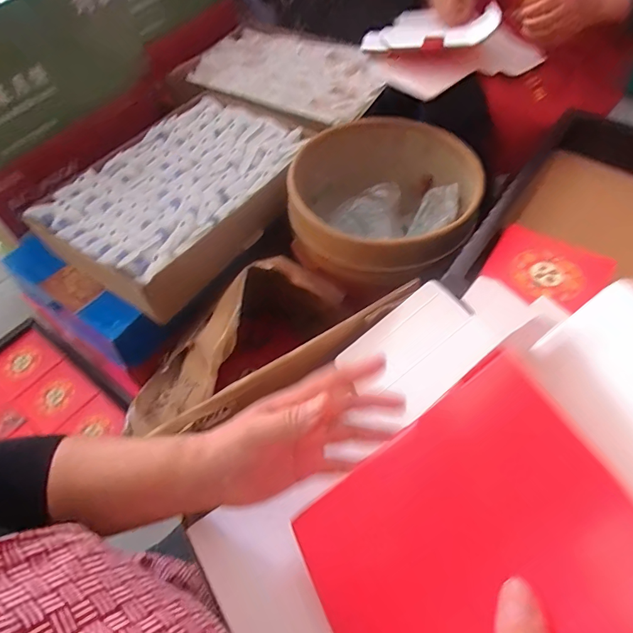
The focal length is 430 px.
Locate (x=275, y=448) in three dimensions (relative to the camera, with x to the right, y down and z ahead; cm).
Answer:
(-2.6, 8.5, 27.6)

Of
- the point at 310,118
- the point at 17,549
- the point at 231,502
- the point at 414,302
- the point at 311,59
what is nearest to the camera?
the point at 17,549

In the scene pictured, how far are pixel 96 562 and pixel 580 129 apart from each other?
0.841 metres

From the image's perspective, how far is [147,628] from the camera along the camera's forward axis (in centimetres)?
21.1

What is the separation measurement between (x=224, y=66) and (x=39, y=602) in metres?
1.128

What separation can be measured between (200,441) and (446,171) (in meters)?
0.708

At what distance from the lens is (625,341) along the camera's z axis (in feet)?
0.664

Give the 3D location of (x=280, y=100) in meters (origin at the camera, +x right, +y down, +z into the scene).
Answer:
(-0.077, -0.465, 0.930)

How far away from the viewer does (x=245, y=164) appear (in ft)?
2.618

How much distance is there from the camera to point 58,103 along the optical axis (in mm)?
817

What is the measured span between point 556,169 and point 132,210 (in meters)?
0.691

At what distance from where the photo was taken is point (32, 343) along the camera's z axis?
0.978 meters

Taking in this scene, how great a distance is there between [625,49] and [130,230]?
928 millimetres

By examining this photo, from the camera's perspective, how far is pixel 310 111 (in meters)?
0.898

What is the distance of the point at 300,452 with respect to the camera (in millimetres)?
312

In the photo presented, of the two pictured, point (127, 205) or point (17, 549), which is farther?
point (127, 205)

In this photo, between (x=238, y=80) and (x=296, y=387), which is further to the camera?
(x=238, y=80)

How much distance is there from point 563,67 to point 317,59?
547 millimetres

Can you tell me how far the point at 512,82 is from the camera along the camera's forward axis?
0.769 m

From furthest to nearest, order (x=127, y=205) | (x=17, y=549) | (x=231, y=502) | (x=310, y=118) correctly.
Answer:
(x=310, y=118)
(x=127, y=205)
(x=231, y=502)
(x=17, y=549)

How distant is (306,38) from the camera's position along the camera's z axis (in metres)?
1.094

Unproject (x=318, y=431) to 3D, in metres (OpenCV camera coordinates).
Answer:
(0.002, 0.086, 0.320)

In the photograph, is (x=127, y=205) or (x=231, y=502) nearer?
(x=231, y=502)
